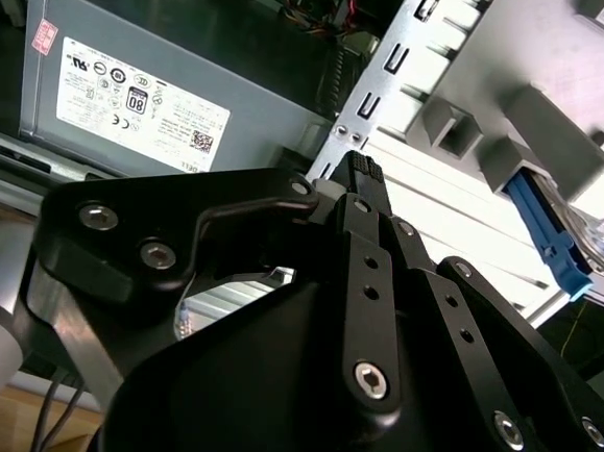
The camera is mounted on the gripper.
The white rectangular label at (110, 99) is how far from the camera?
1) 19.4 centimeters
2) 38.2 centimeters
1
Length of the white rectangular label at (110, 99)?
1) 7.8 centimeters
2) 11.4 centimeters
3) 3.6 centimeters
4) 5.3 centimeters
1
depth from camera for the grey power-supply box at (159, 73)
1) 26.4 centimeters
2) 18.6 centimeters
2
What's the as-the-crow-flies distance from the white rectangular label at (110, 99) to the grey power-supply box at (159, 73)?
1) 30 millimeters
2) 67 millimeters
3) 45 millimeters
1
